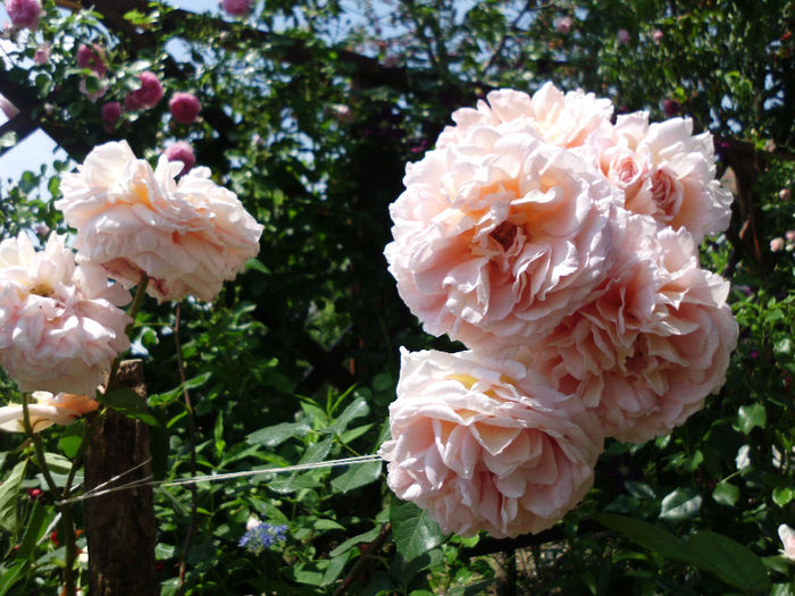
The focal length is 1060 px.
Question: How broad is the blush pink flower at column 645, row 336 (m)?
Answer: About 0.096 meters.

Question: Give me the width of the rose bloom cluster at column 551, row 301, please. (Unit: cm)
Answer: About 19.9 centimeters.

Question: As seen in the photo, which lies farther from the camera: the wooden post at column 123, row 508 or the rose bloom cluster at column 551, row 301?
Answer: The wooden post.

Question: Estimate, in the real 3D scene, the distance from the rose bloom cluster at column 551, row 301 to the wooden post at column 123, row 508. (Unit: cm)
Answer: About 34.7 centimeters.

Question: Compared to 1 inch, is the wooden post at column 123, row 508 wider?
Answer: Yes.

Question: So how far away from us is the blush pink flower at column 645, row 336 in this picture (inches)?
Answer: About 18.5 inches.

